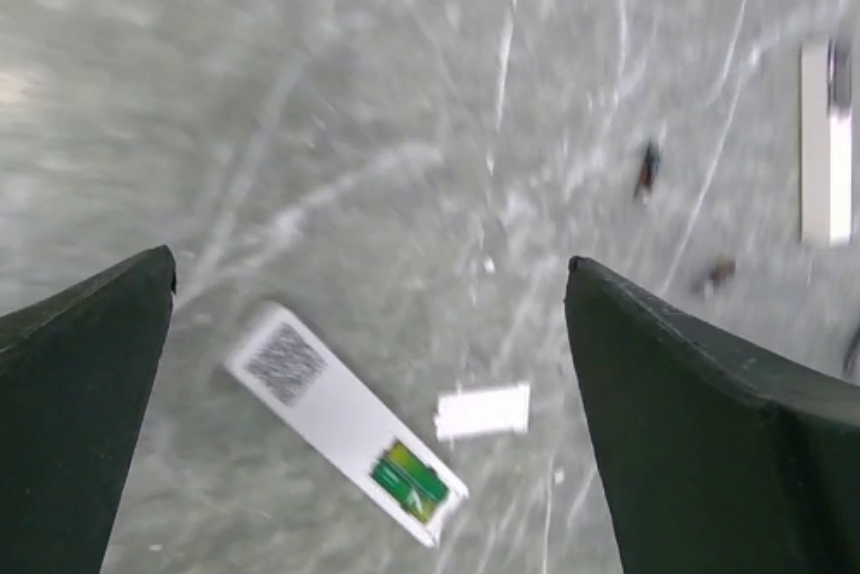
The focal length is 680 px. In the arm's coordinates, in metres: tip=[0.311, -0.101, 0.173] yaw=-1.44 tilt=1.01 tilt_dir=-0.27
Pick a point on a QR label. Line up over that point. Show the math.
QR label: pixel (287, 365)
Going straight down, the gripper lands at: (181, 231)
Error right in the picture ≈ 0.041 m
Error up in the picture ≈ -0.058 m
Picture right, in the arm's axes = (cos(yaw), sin(yaw)) = (cos(-1.44), sin(-1.44)) = (0.130, -0.991)
Picture up, in the arm's axes = (-sin(yaw), cos(yaw)) = (0.991, 0.130)
Move = error right · picture right + error up · picture up = 0.041 · (0.130, -0.991) + (-0.058) · (0.991, 0.130) = (-0.052, -0.048) m
Goal = tip + move = (0.311, -0.101) + (-0.052, -0.048) = (0.259, -0.149) m
Distance to move = √((-0.052)² + (-0.048)²) = 0.071 m
Lined up before moving (within 0.02 m)? 0.071 ≥ 0.02, so no
